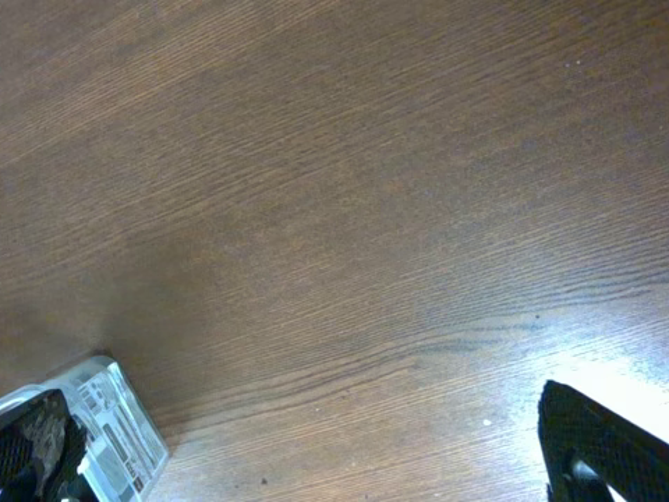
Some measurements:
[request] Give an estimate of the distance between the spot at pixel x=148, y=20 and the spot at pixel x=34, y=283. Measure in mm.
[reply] 238 millimeters or so.
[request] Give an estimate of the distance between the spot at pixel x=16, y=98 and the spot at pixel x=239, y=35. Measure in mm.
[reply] 193 millimeters or so.
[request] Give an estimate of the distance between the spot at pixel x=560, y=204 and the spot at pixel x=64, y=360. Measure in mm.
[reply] 418 millimeters or so.
